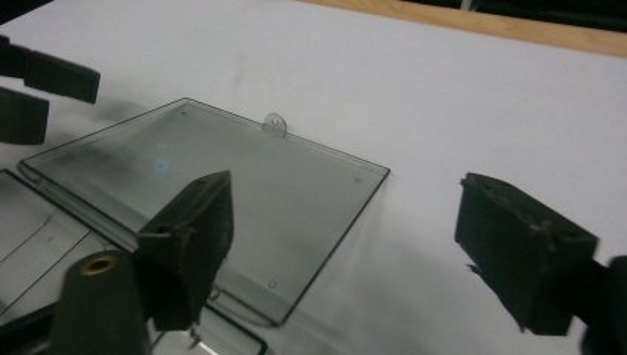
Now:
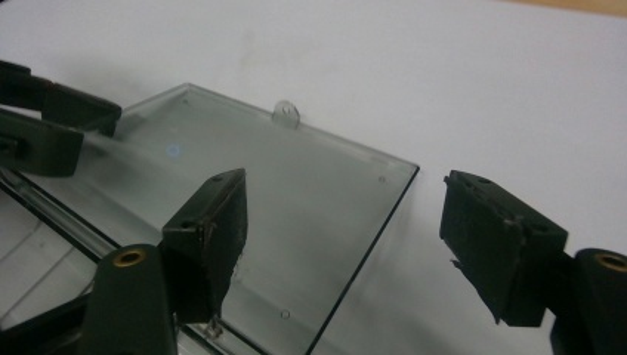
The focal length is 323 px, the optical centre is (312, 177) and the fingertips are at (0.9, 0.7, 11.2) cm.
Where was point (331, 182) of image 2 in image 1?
[313, 183]
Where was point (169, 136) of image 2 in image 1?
[168, 145]
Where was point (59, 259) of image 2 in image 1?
[66, 252]
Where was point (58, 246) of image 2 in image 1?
[67, 238]
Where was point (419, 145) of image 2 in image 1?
[396, 154]
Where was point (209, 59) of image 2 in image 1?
[206, 77]
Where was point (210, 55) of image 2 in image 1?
[207, 73]
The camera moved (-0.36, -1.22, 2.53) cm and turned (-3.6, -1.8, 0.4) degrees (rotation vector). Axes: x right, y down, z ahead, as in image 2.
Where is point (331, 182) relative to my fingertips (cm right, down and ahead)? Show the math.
Same point in image 1: (313, 183)
Lens distortion: small
With the camera's turn undone = (313, 183) rotated by (3.6, 1.8, -0.4) degrees = (323, 163)
Disparity in y = 163 − 182 = -19 px
Pixels from centre = 163 − 177 = -14 px
Depth = (focal length × move down − pixels from centre × move ahead) ÷ disparity = (323 × (-1.22) − (-14) × 2.53) ÷ (-19) = (-394.06 − (-35.42)) ÷ (-19) = -358.64 ÷ (-19) = 18.9 cm
Right of the camera = (x − centre x) × depth ÷ focal length = (331 − 312) × 18.9 ÷ 323 = 1.1 cm
Down from the camera = (y − centre y) × depth ÷ focal length = (182 − 177) × 18.9 ÷ 323 = 0.3 cm
From the fingertips = (right, down, depth) − fingertips = (1.1, 0.3, 18.9) − (0.9, 0.7, 11.2) = (0.2, -0.4, 7.7) cm
Between the fingers? no
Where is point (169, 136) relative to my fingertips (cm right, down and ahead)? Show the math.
Same point in image 1: (168, 145)
Lens distortion: small, but there's too little parallax to triangulate reliably
Estimated depth ≈ 22.0 cm
Right of the camera ≈ -9.9 cm
Down from the camera ≈ -2.8 cm
From the fingertips = (right, down, depth) − fingertips = (-9.9, -2.8, 22.0) − (0.9, 0.7, 11.2) = (-10.8, -3.5, 10.8) cm
Between the fingers? no
